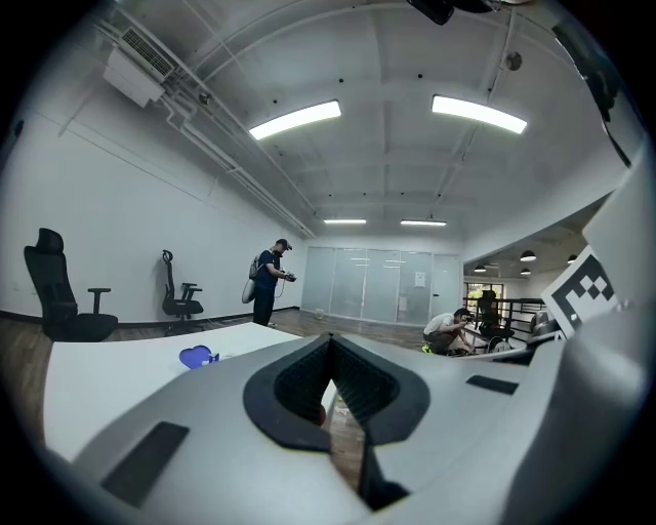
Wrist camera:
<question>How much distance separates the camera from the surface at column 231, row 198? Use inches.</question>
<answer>103.1</answer>
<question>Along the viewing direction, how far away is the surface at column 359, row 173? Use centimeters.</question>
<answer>332.8</answer>
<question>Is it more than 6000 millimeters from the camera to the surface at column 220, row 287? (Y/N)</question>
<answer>N</answer>
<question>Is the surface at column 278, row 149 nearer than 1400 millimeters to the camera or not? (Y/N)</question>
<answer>N</answer>
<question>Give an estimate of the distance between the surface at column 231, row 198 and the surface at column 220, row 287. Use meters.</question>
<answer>1.732</answer>
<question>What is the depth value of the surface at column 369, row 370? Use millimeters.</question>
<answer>70</answer>
